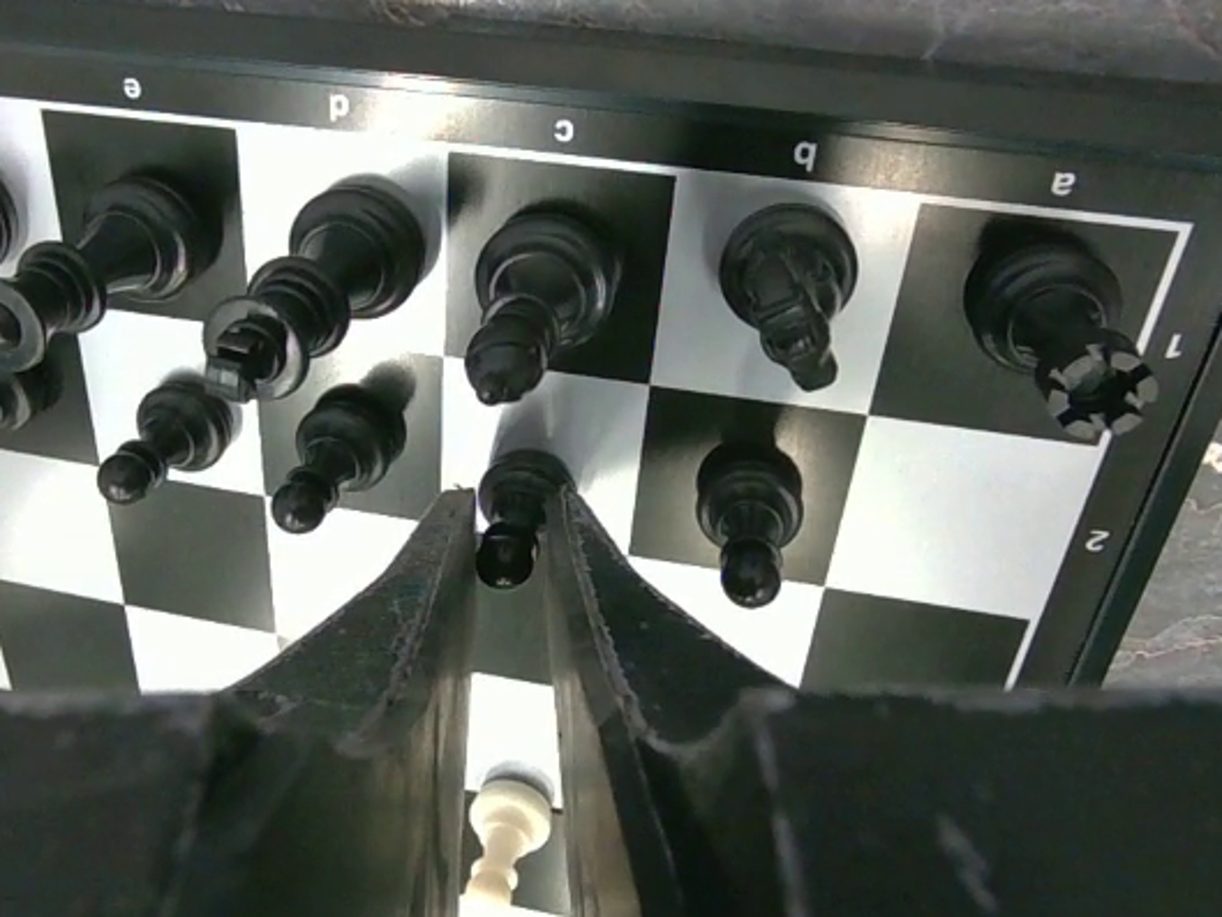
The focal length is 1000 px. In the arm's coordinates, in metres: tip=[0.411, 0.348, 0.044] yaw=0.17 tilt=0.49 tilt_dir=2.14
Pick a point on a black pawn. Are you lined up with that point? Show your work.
Black pawn: pixel (520, 474)
Spot straight below the gripper: (508, 514)
Error right in the picture ~ 0.001 m
Error up in the picture ~ 0.003 m
Picture right, in the arm's axes = (cos(yaw), sin(yaw)) = (cos(0.17), sin(0.17)) = (0.986, 0.169)
Picture up, in the arm's axes = (-sin(yaw), cos(yaw)) = (-0.169, 0.986)
Move = error right * picture right + error up * picture up = 0.001 * (0.986, 0.169) + 0.003 * (-0.169, 0.986) = (0.000, 0.003) m
Target = tip + move = (0.411, 0.348) + (0.000, 0.003) = (0.411, 0.351) m
Distance to move = sqrt(0.000**2 + 0.003**2) = 0.003 m
Lined up (within 0.02 m)? 0.003 < 0.02, so yes
